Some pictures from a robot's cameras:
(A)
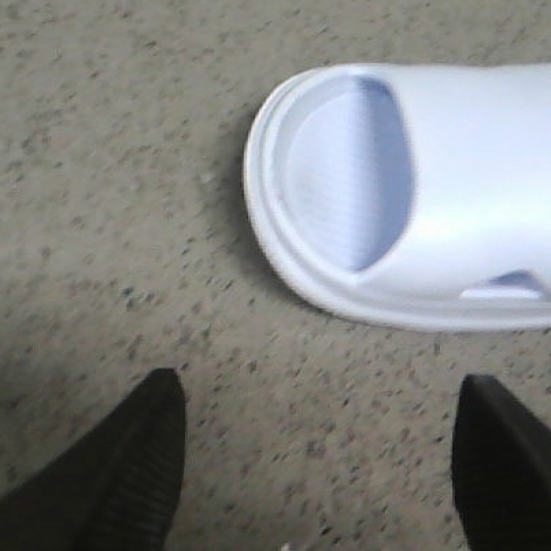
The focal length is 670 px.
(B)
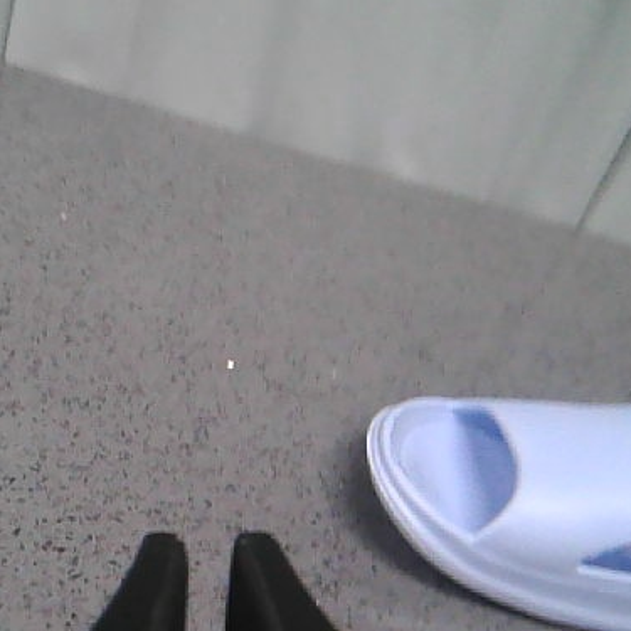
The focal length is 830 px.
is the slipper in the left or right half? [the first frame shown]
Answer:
Right
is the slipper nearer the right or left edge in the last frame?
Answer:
Right
